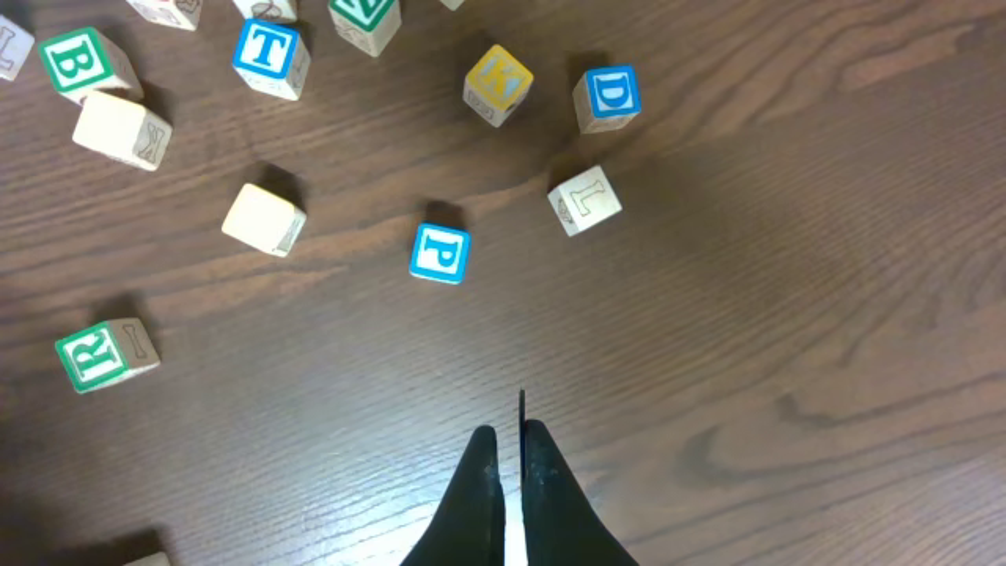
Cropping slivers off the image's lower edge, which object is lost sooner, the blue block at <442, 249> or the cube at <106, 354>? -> the cube
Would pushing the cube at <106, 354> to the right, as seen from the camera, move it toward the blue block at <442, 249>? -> yes
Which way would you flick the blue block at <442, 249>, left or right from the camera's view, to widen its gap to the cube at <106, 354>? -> right
